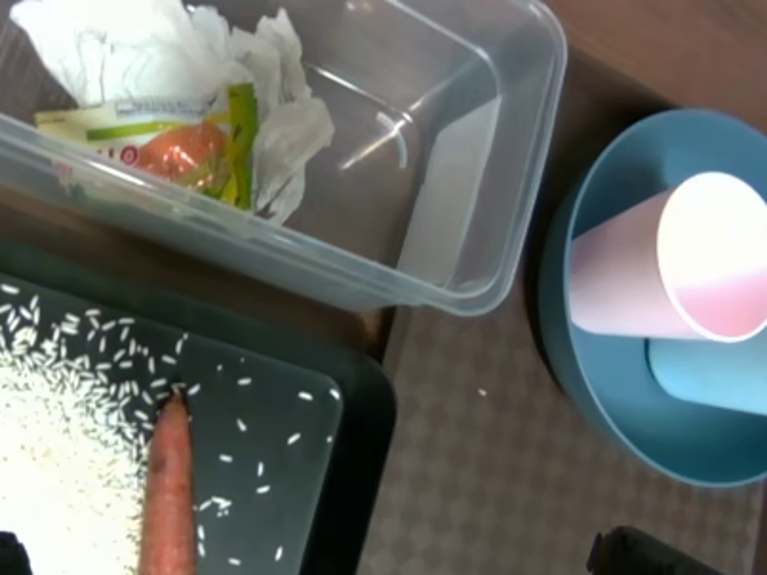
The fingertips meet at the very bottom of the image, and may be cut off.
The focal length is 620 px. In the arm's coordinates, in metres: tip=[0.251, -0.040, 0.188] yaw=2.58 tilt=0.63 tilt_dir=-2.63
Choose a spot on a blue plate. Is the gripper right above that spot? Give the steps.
Blue plate: at (710, 446)
Spot straight below the gripper: (165, 455)
Offset right in the image ≈ 0.298 m
Offset up in the image ≈ 0.001 m
Image right, in the arm's axes = (cos(yaw), sin(yaw)) = (cos(2.58), sin(2.58)) = (-0.846, 0.533)
Image up, in the arm's axes = (-sin(yaw), cos(yaw)) = (-0.533, -0.846)
Move = offset right × image right + offset up × image up = 0.298 × (-0.846, 0.533) + 0.001 × (-0.533, -0.846) = (-0.253, 0.158) m
Goal = tip + move = (0.251, -0.040) + (-0.253, 0.158) = (-0.002, 0.118) m
Length of the move = √((-0.253)² + 0.158²) = 0.298 m
Lined up (within 0.02 m)? 0.298 ≥ 0.02, so no
